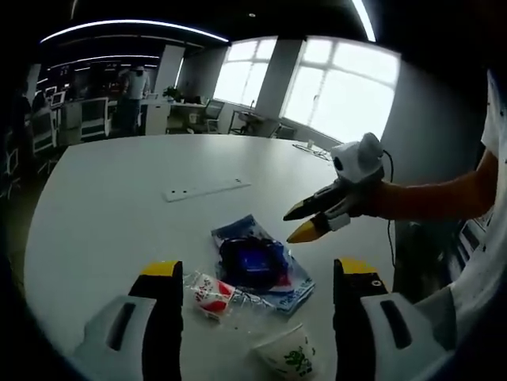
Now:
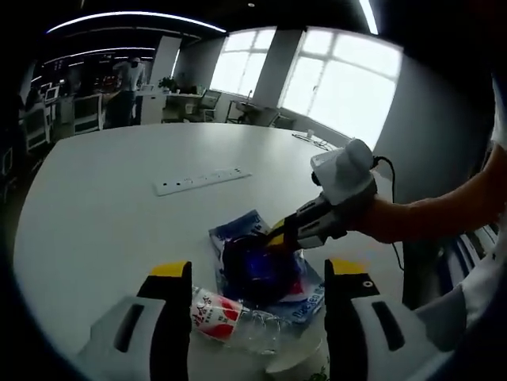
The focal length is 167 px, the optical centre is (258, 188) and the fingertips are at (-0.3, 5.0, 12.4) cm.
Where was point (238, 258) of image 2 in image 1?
[234, 254]
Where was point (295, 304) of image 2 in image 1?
[282, 294]
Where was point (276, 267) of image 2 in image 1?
[266, 262]
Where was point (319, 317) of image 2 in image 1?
[305, 307]
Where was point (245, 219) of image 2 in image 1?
[242, 222]
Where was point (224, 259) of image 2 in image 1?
[222, 254]
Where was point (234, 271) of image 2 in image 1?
[230, 264]
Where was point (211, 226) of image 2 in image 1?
[214, 227]
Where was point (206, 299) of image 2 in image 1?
[206, 281]
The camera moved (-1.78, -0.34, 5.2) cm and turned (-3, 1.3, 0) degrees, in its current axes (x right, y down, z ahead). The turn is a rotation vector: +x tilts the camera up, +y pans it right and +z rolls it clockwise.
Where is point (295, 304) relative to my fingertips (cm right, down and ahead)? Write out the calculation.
In image 1: (282, 294)
Lens distortion: too large to triangulate
Estimated depth: about 19.4 cm
Right of the camera: about 5.4 cm
Down from the camera: about 16.6 cm
Offset = (right, down, depth) - fingertips = (5.4, 16.6, 19.4) - (-0.3, 5.0, 12.4) = (5.7, 11.6, 7.0) cm
Would the fingertips close on that exact spot? no
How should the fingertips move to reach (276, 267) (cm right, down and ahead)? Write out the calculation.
In image 1: (266, 262)
Lens distortion: too large to triangulate
Estimated depth: about 22.6 cm
Right of the camera: about 2.6 cm
Down from the camera: about 11.7 cm
Offset = (right, down, depth) - fingertips = (2.6, 11.7, 22.6) - (-0.3, 5.0, 12.4) = (2.9, 6.7, 10.2) cm
Would the fingertips close on that exact spot? no
